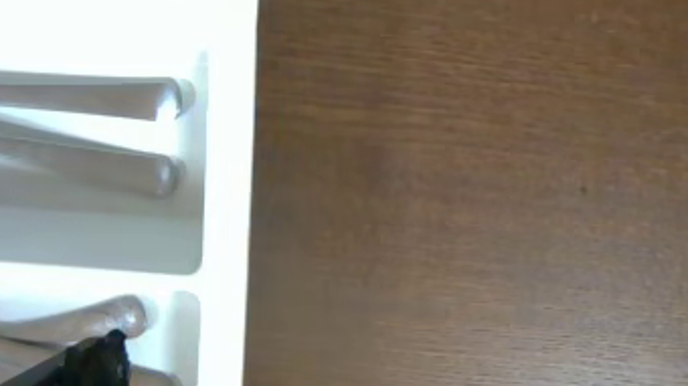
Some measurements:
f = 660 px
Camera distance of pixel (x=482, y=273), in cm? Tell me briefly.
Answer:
The distance from the camera to pixel (x=482, y=273) is 31.6 cm.
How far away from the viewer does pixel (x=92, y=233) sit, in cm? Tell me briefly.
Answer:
Pixel (x=92, y=233) sits 32.1 cm from the camera.
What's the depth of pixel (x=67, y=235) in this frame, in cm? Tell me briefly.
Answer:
The depth of pixel (x=67, y=235) is 32.2 cm.
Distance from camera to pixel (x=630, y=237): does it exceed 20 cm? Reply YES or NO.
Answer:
YES
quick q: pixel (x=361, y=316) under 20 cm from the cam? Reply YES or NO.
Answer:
NO
